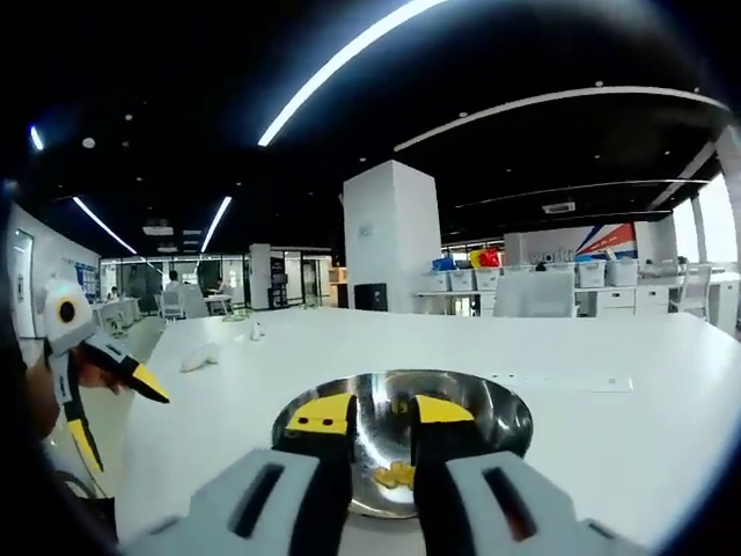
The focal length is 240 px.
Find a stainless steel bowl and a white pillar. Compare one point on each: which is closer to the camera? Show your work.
Stainless steel bowl: at (503, 416), depth ≈ 15.1 cm
White pillar: at (391, 220), depth ≈ 302.9 cm
Comparison: 15.1 < 302.9
Closer to the camera: stainless steel bowl
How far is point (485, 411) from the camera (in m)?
0.17
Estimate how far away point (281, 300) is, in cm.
595.5
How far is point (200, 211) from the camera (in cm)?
395.1
